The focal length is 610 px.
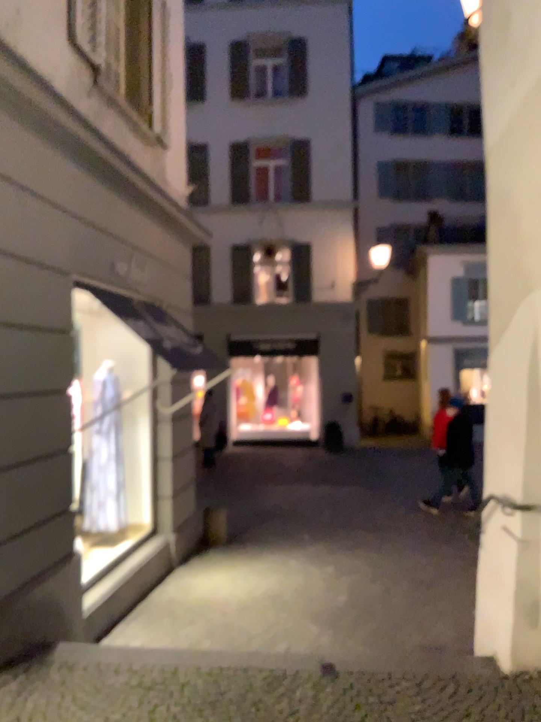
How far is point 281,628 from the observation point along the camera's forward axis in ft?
15.7

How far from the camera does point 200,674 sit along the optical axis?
10.8ft

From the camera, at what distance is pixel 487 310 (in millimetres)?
3676

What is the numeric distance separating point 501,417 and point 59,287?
2917mm

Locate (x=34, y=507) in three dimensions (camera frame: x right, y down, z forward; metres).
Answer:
(-1.44, 0.94, 3.71)

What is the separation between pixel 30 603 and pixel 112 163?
319cm

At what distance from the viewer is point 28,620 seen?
367 centimetres

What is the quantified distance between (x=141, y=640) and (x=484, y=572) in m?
2.77

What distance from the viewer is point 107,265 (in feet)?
16.0

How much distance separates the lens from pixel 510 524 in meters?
3.16

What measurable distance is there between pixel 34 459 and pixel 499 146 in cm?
332

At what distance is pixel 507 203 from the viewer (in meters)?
3.42

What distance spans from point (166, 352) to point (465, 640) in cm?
292

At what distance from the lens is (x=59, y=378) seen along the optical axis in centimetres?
404

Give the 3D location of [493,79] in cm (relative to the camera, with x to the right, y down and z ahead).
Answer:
(133, -163, 362)

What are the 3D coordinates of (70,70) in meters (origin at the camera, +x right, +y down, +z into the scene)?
(-1.47, -2.09, 4.50)

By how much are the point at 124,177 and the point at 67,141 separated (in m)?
0.94

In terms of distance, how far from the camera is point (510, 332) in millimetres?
3363

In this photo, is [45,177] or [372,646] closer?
[45,177]
